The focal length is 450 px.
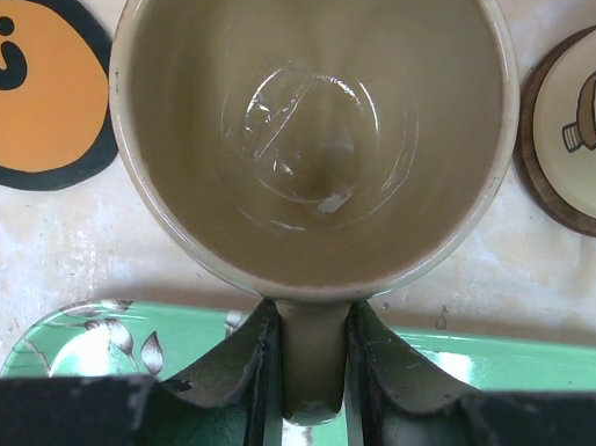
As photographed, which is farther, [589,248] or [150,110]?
[589,248]

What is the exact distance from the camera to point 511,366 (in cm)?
18.7

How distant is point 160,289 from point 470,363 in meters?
0.135

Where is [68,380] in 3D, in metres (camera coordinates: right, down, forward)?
(-0.018, 0.012, 0.036)

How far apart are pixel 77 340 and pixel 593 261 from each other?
0.223m

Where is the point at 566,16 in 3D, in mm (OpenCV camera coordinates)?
(114, -87, 190)

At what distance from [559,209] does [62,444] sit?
200 mm

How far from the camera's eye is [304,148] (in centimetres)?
14.0

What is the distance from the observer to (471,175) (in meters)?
0.101

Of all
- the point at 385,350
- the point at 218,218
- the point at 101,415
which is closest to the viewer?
the point at 101,415

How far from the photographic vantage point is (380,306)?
192 mm

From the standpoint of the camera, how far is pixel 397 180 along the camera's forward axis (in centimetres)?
12.9

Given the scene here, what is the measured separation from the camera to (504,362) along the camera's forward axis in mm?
187

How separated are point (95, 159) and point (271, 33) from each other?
4.07 inches

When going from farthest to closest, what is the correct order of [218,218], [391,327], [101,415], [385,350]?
1. [391,327]
2. [218,218]
3. [385,350]
4. [101,415]

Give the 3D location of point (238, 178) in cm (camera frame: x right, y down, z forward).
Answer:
(-1.7, -1.3, 13.3)

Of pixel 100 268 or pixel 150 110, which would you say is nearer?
pixel 150 110

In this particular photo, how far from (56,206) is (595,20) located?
0.789 ft

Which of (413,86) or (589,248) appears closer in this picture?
(413,86)

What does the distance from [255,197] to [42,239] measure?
11.1 cm

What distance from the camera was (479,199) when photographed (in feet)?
0.314

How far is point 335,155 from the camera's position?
0.140 metres

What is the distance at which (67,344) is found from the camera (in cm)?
18.9
